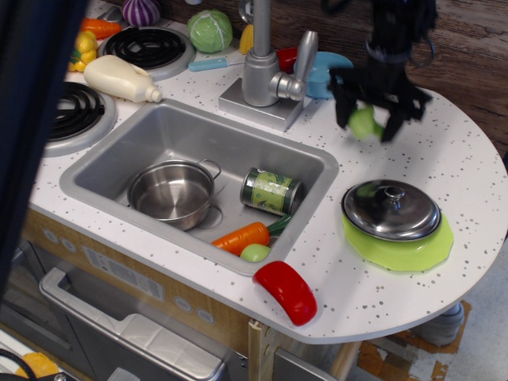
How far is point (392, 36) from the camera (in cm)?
40.5
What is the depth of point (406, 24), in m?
0.389
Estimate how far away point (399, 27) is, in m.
0.394
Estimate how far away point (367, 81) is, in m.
0.454
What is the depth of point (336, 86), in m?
0.485
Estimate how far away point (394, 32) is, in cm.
40.0
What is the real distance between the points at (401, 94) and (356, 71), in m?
0.049
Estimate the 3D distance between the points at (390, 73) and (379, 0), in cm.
6.4
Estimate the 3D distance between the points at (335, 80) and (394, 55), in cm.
8.3
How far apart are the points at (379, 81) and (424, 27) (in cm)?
6.3
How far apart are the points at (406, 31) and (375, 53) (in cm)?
3.1
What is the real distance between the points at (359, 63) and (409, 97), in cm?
6.1
